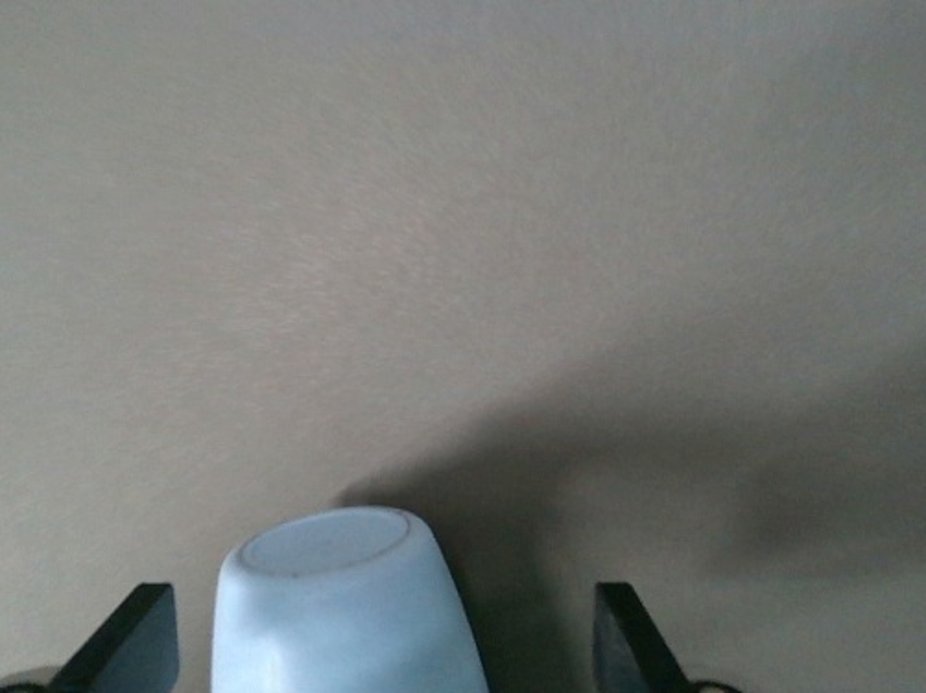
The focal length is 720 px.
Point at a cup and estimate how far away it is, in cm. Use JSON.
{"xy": [349, 686], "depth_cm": 13.3}
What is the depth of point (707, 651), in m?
0.173
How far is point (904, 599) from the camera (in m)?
0.154
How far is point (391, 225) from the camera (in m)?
0.172
